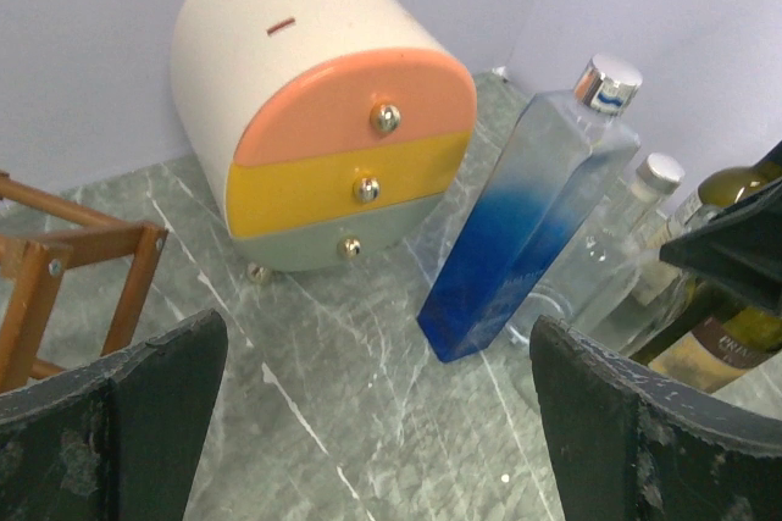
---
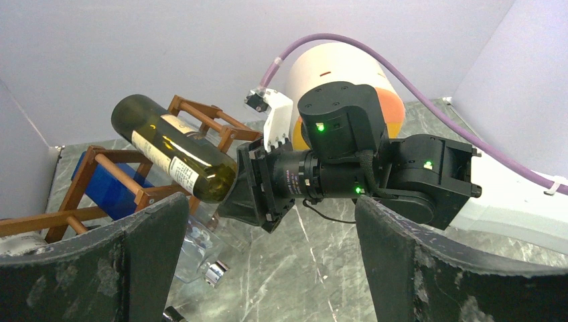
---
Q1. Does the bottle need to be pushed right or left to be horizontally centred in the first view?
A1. left

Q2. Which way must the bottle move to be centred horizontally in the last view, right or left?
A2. right

